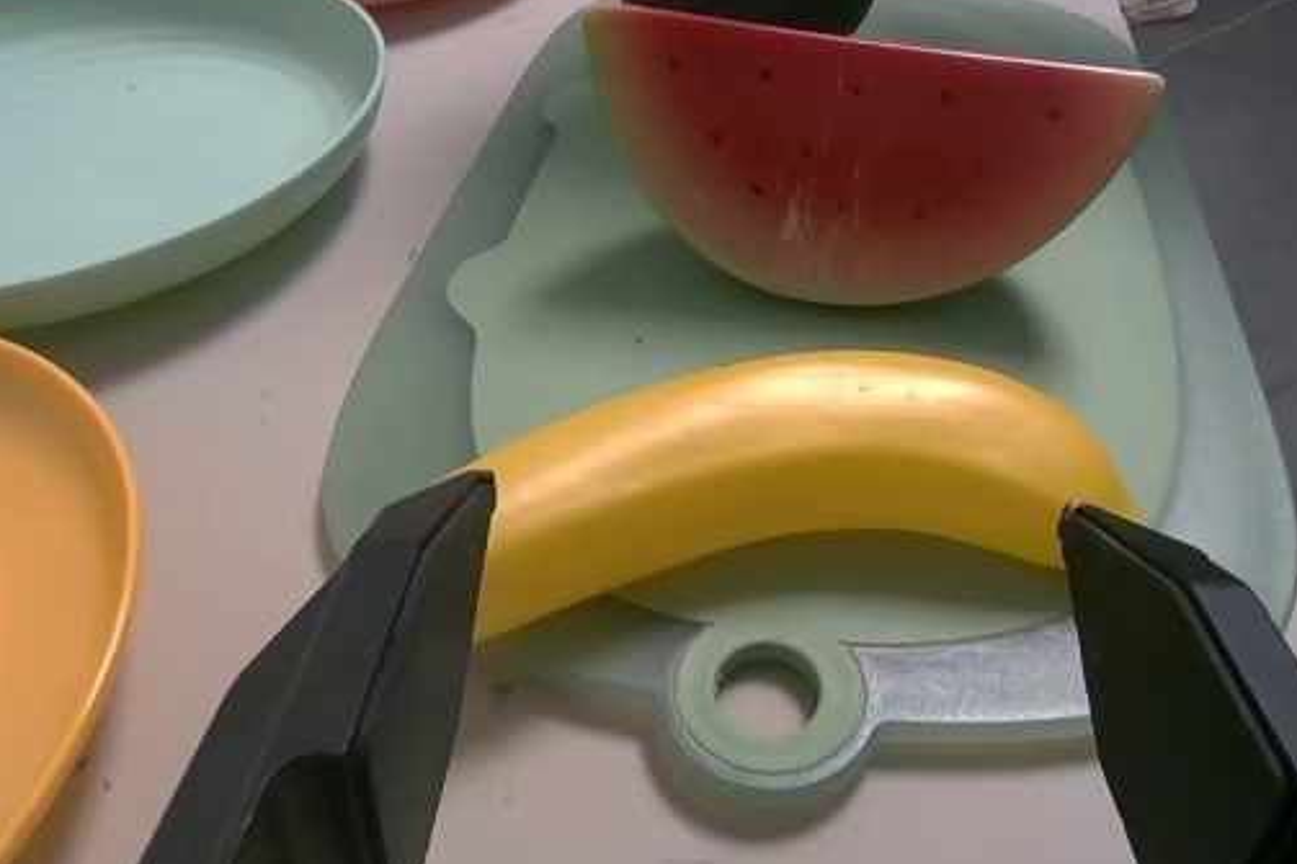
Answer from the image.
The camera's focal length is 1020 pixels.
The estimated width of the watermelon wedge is 6.1 cm.
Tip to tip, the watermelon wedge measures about 11.4 cm.
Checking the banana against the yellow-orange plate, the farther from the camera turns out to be the yellow-orange plate.
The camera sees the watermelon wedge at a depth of 23.8 cm.
